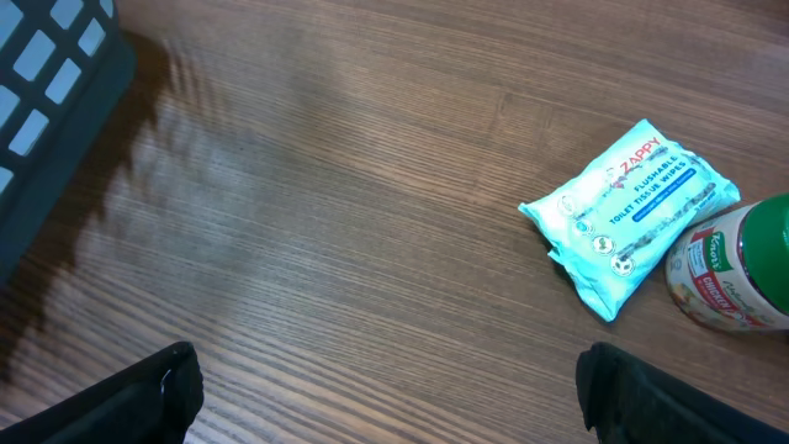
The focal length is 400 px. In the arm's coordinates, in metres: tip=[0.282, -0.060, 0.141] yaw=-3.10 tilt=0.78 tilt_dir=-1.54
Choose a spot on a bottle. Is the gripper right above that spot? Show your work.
Bottle: pixel (727, 263)
Going straight down, the gripper lands at: (387, 361)
Gap right in the image: about 0.175 m
Gap up in the image: about 0.050 m
Image right, in the arm's axes = (cos(yaw), sin(yaw)) = (cos(-3.10), sin(-3.10)) = (-0.999, -0.042)
Image up, in the arm's axes = (-sin(yaw), cos(yaw)) = (0.042, -0.999)
Move = gap right * image right + gap up * image up = 0.175 * (-0.999, -0.042) + 0.050 * (0.042, -0.999) = (-0.173, -0.057) m
Target = tip + move = (0.282, -0.060) + (-0.173, -0.057) = (0.109, -0.117) m
Distance to move = sqrt((-0.173)^2 + (-0.057)^2) = 0.182 m
Lined up (within 0.02 m)? 0.182 >= 0.02, so no
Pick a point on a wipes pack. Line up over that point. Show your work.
Wipes pack: pixel (612, 220)
Going straight down, the gripper lands at: (387, 361)
Gap right in the image: about 0.134 m
Gap up in the image: about 0.082 m
Image right, in the arm's axes = (cos(yaw), sin(yaw)) = (cos(-3.10), sin(-3.10)) = (-0.999, -0.042)
Image up, in the arm's axes = (-sin(yaw), cos(yaw)) = (0.042, -0.999)
Move = gap right * image right + gap up * image up = 0.134 * (-0.999, -0.042) + 0.082 * (0.042, -0.999) = (-0.130, -0.088) m
Target = tip + move = (0.282, -0.060) + (-0.130, -0.088) = (0.152, -0.148) m
Distance to move = sqrt((-0.130)^2 + (-0.088)^2) = 0.157 m
Already lined up (within 0.02 m)? 0.157 >= 0.02, so no
